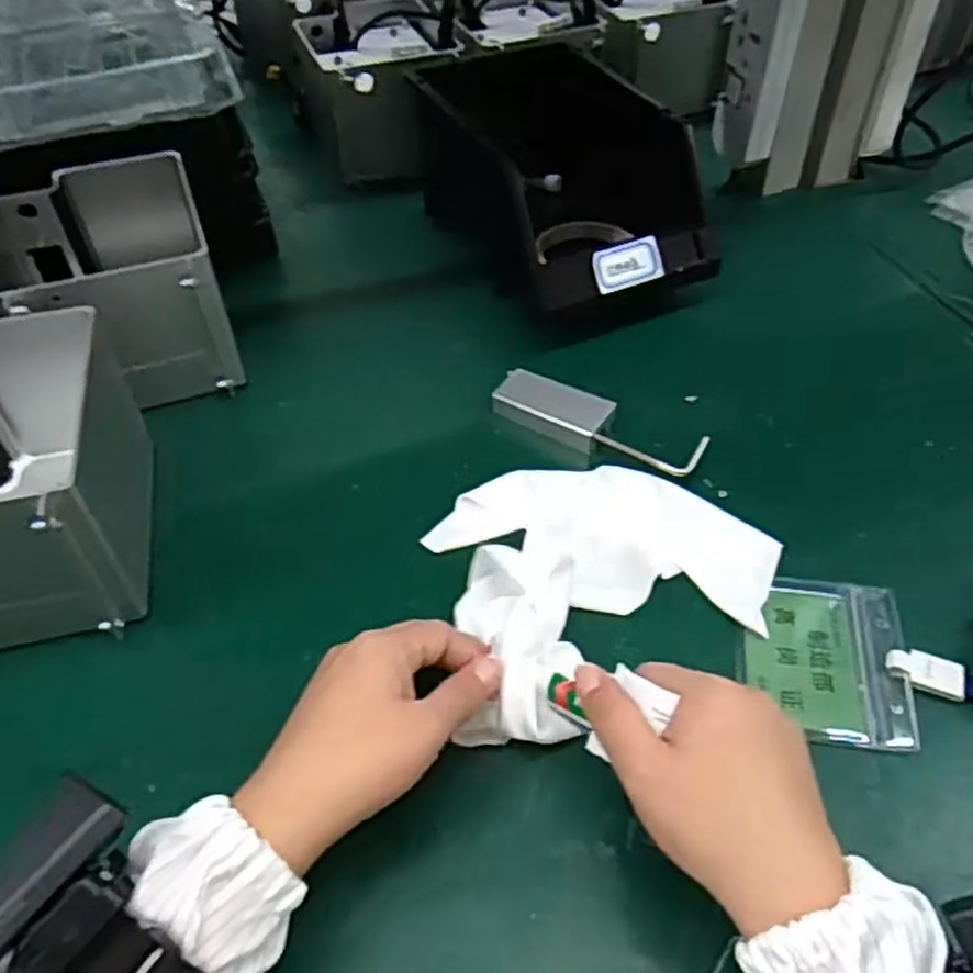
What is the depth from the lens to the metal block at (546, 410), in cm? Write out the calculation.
Opposite edges: (497, 386), (605, 429)
Physical size across the line of sight ≈ 7.8 cm
Size in pixels = √((605 − 497)² + (429 − 386)²) = 116 px
Focal length ≈ 830 px
Depth = focal length × physical size ÷ size in pixels = 830 × 7.8 ÷ 116 = 55.8 cm
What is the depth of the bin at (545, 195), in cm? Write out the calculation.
Opposite edges: (531, 46), (590, 311)
Physical size across the line of sight ≈ 21.5 cm
Size in pixels = √((590 − 531)² + (311 − 46)²) = 271 px
Depth = focal length × physical size ÷ size in pixels = 830 × 21.5 ÷ 271 = 65.8 cm
